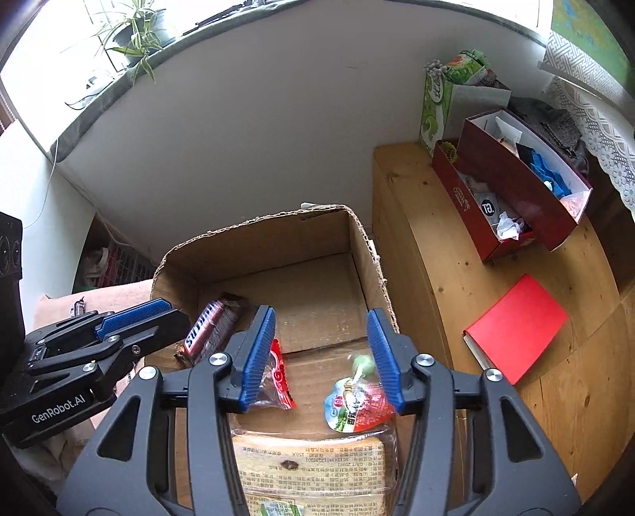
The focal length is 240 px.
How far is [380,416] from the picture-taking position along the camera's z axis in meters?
0.129

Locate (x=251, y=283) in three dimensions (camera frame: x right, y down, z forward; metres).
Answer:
(-0.061, 0.029, 0.216)

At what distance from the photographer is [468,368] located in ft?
1.144

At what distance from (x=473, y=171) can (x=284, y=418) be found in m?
0.566

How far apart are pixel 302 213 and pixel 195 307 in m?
0.138

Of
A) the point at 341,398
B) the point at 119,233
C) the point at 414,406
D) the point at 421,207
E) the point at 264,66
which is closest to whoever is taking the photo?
the point at 414,406

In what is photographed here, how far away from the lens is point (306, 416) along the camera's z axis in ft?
0.509

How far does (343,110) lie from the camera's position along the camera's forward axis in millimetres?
533

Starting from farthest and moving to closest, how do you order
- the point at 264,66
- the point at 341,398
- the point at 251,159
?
the point at 251,159, the point at 264,66, the point at 341,398

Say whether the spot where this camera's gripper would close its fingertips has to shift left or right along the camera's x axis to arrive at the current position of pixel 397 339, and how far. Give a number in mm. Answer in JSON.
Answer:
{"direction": "right", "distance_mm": 31}

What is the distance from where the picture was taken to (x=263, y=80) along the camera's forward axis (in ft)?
1.410

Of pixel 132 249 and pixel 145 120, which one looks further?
pixel 132 249

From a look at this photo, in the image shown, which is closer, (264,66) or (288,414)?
(288,414)

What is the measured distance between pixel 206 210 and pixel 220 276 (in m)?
0.626

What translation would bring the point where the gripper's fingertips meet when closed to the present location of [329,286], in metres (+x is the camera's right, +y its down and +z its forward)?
(0.008, -0.007, 0.072)

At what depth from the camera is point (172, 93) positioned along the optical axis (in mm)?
389

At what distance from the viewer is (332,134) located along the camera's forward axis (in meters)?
0.592

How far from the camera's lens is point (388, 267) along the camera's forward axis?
30.90 inches

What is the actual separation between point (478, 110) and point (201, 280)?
0.644 metres

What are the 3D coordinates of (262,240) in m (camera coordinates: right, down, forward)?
(-0.044, -0.008, 0.189)

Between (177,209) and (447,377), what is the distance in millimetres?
850

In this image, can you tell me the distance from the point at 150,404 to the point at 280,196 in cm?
75.3

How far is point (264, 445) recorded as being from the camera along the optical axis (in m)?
0.122

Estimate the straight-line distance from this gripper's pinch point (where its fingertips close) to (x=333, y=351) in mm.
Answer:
63

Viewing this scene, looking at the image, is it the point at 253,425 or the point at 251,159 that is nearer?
the point at 253,425

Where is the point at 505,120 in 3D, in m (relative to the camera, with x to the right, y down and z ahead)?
(0.442, -0.308, 0.390)

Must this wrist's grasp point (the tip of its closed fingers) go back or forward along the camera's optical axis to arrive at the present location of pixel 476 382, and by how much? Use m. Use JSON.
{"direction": "back", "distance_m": 0.065}
